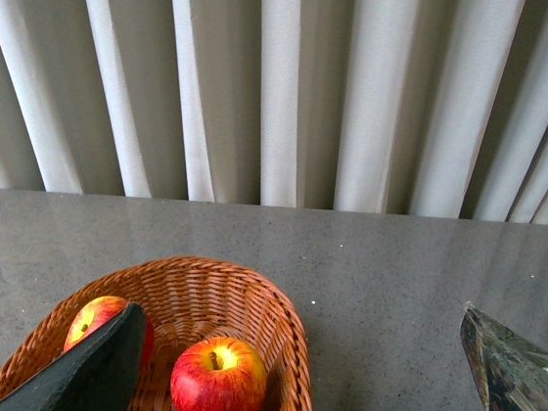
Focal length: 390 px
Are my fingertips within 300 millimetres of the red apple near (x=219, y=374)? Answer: Yes
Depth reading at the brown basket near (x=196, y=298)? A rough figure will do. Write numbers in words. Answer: Four hundred thirty millimetres
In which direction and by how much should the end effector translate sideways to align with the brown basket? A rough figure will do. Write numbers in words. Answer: Left: eighty-three millimetres
